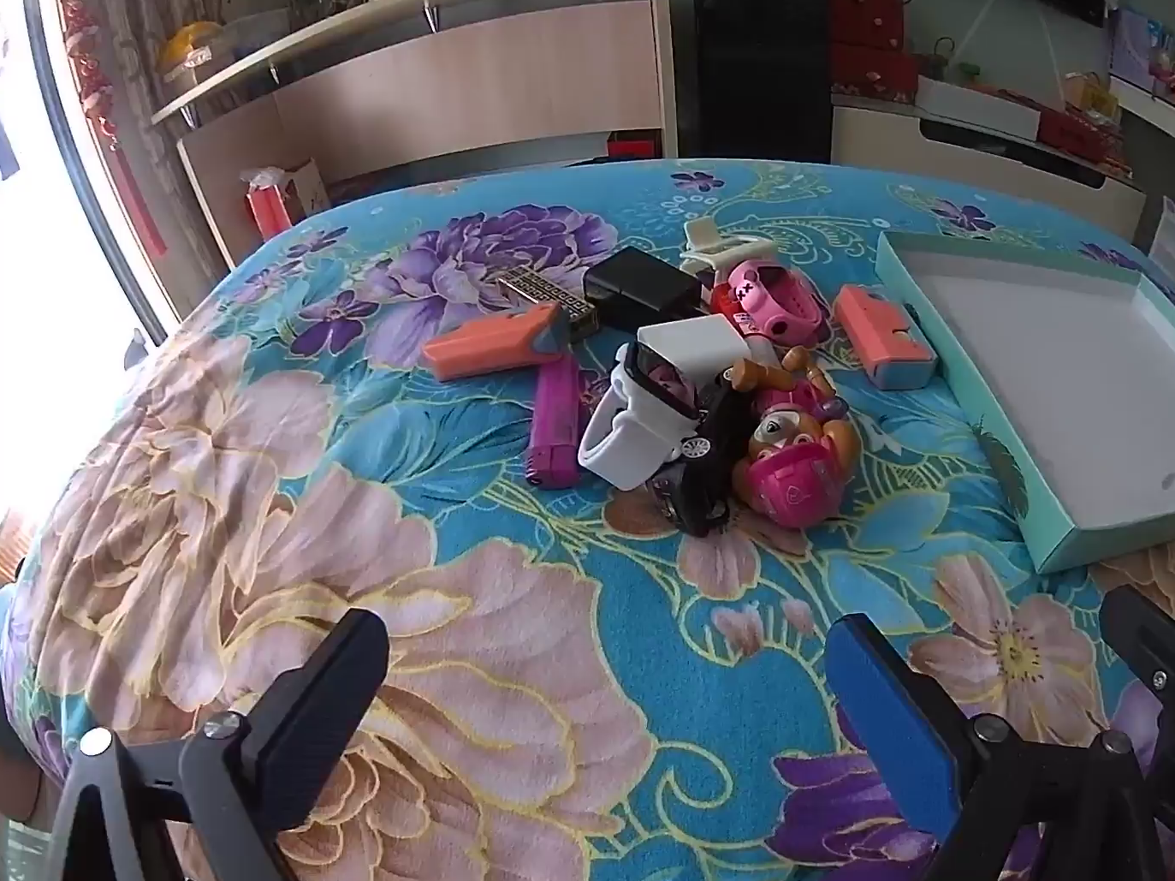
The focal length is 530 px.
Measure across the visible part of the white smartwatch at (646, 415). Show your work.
Physical span ≈ 4.8 cm
Edges: (617, 487), (668, 362)
Span in the image = sqrt((668 - 617)^2 + (487 - 362)^2) = 135 px
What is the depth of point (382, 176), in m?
1.439
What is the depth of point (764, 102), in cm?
103.7
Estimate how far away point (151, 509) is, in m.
0.217
